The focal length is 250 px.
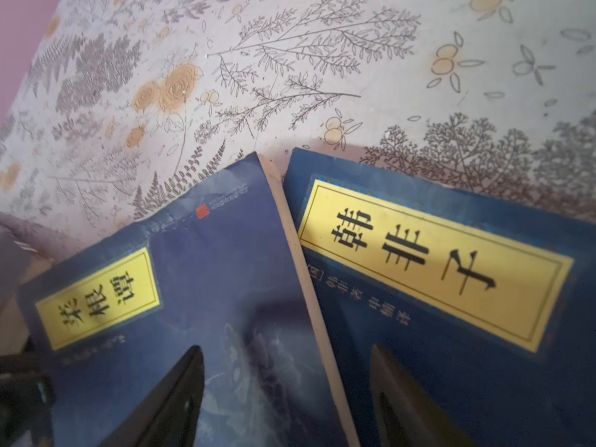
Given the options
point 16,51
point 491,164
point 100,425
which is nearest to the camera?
point 491,164

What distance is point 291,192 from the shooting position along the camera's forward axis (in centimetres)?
12.6

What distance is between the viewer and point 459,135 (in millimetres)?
118

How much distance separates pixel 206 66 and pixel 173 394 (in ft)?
0.708

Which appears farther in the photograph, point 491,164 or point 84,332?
point 84,332

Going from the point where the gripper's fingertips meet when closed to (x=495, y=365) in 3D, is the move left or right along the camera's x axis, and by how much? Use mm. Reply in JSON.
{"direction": "right", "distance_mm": 71}

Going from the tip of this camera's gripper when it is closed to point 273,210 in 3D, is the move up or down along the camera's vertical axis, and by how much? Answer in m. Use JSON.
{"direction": "up", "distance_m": 0.054}

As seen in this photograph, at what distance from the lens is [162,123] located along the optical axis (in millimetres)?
206

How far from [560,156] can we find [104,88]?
1.208ft

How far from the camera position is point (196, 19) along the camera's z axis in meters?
0.222

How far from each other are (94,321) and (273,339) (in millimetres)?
115

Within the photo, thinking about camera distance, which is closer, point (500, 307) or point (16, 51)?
point (500, 307)

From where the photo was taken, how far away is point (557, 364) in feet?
0.267

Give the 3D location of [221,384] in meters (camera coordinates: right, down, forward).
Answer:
(-0.035, 0.067, 0.113)

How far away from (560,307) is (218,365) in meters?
0.127

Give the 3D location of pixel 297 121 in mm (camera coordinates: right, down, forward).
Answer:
(-1, -59, 154)

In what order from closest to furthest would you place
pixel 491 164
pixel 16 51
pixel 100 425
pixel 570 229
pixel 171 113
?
pixel 570 229 → pixel 491 164 → pixel 100 425 → pixel 171 113 → pixel 16 51

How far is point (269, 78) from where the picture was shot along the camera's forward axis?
172mm

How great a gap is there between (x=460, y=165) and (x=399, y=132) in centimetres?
3.1

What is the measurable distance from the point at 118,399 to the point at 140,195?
13.0 cm

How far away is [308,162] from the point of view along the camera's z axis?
124 millimetres

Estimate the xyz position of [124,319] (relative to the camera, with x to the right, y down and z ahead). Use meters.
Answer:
(-0.096, 0.049, 0.136)

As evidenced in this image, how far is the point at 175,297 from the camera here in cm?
12.6

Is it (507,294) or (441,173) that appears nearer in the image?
(507,294)

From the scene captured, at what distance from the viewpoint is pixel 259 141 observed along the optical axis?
16.2cm

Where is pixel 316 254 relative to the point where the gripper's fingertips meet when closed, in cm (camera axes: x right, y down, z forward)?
(1.3, -3.5, 2.2)

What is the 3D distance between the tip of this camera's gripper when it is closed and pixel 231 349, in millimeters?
31
